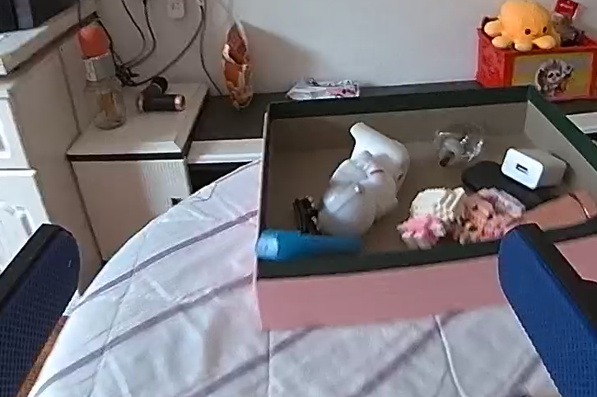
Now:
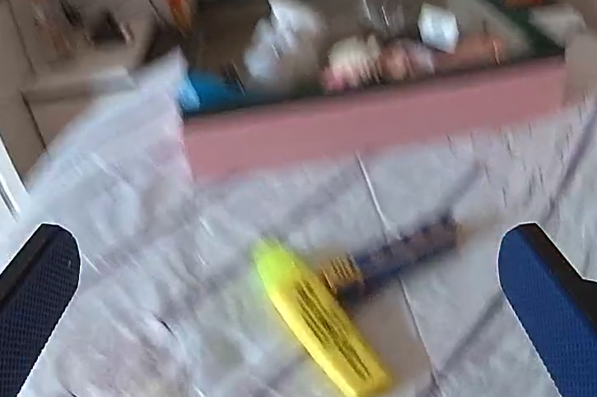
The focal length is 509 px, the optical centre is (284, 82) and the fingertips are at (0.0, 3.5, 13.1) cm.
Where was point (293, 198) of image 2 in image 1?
[367, 359]
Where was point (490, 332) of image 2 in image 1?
out of view
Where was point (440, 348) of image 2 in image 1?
out of view
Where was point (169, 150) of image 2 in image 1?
[234, 285]
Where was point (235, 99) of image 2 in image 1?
[314, 249]
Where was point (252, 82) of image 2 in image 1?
[329, 217]
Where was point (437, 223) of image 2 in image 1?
out of view
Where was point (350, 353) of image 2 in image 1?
out of view
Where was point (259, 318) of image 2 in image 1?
out of view
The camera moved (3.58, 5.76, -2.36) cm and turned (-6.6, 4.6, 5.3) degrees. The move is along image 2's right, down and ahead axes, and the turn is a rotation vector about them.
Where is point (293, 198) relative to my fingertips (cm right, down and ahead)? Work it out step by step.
In image 1: (367, 359)
Lens distortion: too large to triangulate
Depth by eye ≈ 31.3 cm
Right of the camera ≈ 0.5 cm
Down from the camera ≈ 7.3 cm
From the fingertips = (right, down, depth) − fingertips = (0.5, 7.3, 31.3) − (0.0, 3.5, 13.1) = (0.5, 3.8, 18.2) cm
Between the fingers? no
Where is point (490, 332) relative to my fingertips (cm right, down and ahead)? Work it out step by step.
In image 1: out of view, so can't triangulate
Depth by eye ≈ 20.6 cm
Right of the camera ≈ 9.8 cm
Down from the camera ≈ 11.9 cm
From the fingertips = (right, down, depth) − fingertips = (9.8, 11.9, 20.6) − (0.0, 3.5, 13.1) = (9.8, 8.4, 7.5) cm
Between the fingers? no
